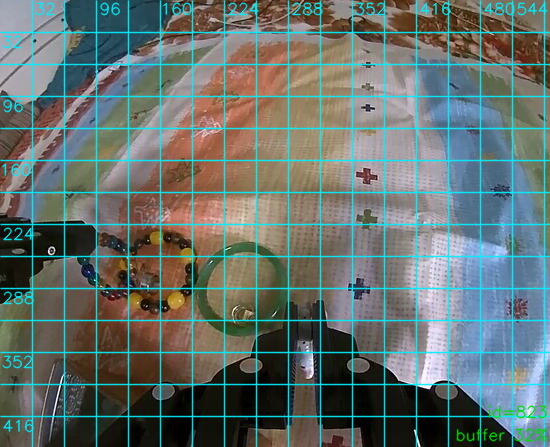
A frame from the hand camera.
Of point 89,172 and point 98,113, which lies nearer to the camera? point 89,172
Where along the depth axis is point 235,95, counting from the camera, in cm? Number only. 35.5
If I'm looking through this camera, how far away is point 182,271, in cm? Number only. 22.7
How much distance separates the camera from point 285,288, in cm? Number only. 20.2
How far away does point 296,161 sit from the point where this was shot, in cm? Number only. 27.0
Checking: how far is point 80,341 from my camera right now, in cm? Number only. 19.1
